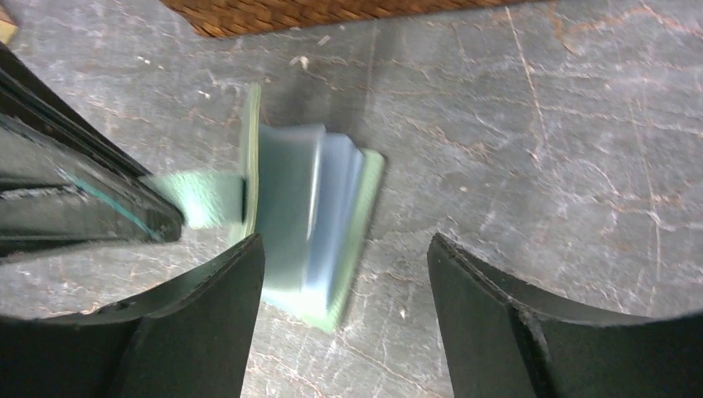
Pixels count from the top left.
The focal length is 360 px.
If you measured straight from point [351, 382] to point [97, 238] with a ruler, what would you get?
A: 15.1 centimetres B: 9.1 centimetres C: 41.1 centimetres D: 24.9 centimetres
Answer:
A: 15.1 centimetres
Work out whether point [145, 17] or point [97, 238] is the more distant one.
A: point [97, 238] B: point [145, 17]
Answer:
B: point [145, 17]
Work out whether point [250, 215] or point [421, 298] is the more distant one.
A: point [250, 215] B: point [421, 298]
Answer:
B: point [421, 298]
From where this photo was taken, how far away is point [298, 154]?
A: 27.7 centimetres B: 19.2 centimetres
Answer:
B: 19.2 centimetres
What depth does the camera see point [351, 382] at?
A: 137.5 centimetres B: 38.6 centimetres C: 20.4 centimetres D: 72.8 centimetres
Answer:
C: 20.4 centimetres
